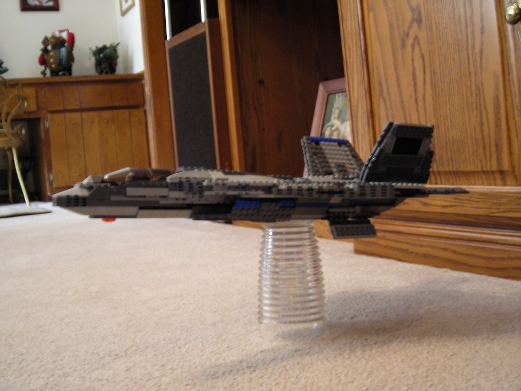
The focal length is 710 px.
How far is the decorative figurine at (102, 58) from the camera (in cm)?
450.0
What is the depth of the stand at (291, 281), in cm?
83.5
